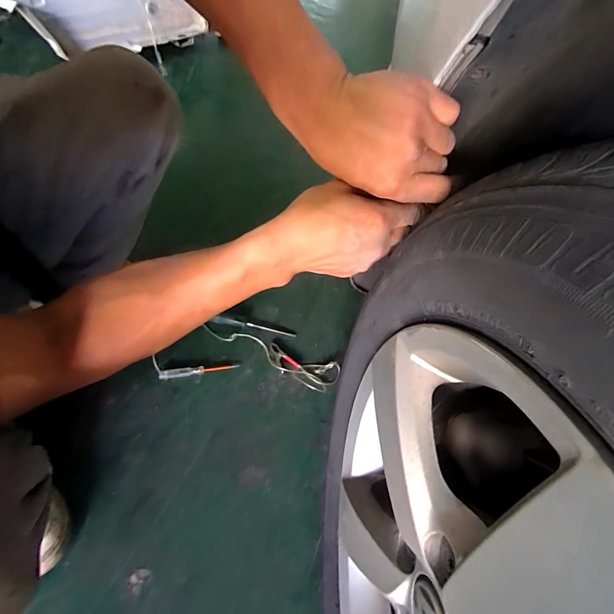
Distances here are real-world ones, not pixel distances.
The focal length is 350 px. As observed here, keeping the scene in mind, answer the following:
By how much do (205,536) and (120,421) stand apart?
22.9 centimetres

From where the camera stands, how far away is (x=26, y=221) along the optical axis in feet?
1.308

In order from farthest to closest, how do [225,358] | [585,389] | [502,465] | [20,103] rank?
[225,358] > [20,103] > [502,465] > [585,389]

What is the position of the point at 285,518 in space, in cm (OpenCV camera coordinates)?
(-3.1, 31.5, 51.8)

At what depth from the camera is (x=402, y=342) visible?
0.288m

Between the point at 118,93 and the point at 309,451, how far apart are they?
55.5cm

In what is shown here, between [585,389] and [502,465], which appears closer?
[585,389]

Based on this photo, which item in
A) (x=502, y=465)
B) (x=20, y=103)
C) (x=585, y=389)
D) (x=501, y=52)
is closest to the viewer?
(x=585, y=389)

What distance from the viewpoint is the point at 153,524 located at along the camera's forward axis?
492mm

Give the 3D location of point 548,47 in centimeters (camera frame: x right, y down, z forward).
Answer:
(14.2, -15.2, 20.3)

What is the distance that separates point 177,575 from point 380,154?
22.04 inches

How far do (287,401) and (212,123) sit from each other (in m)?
1.136

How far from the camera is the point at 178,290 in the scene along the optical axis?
11.58 inches

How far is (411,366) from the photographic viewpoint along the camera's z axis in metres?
0.283

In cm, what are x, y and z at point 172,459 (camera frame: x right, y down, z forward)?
(-21.5, 24.4, 55.4)

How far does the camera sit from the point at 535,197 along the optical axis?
15.6 cm

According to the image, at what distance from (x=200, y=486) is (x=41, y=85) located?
54.7 centimetres

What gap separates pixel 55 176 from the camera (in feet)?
1.270

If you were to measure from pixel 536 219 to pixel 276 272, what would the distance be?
19.6 centimetres

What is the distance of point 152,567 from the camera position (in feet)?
1.526

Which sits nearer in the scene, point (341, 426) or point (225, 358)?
point (341, 426)

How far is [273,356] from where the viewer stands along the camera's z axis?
2.168 ft
